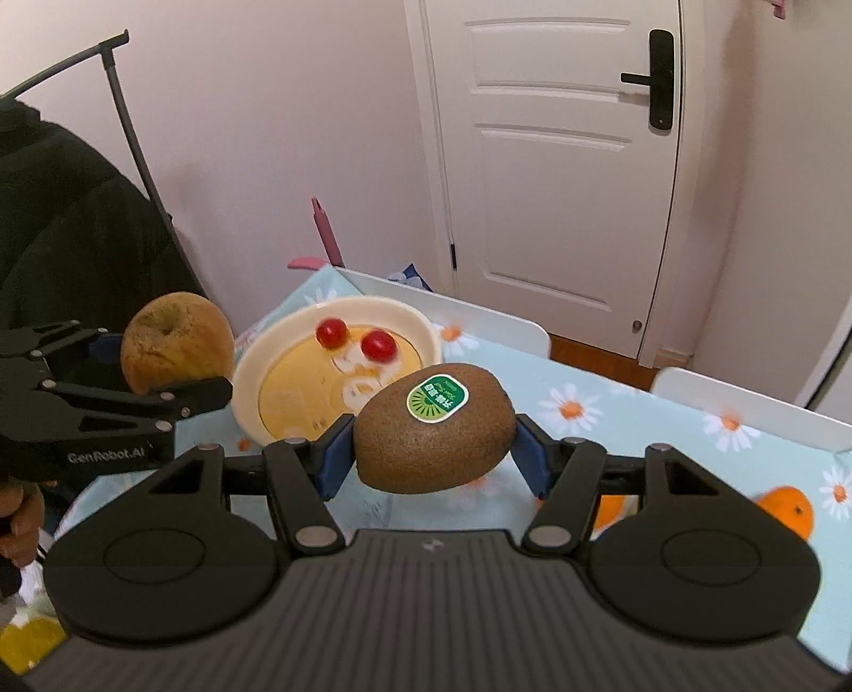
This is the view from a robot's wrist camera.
If a tool must reach the kiwi at (406, 455) from the side not facing the black lever handle at (661, 41), is that left or right, from the camera's view? -> left
In a horizontally mirrored copy of this shot, the black lever handle at (661, 41) sits on which side of the kiwi at (406, 455), left or right? -> left
Reading the picture as a north-up map, is the black lever handle at (661, 41) further north than the kiwi at (406, 455)? -> yes
Counting pixel rows from the top of the image, which of the black lever handle at (661, 41) or the kiwi at (406, 455) has the lower row index? -> the black lever handle
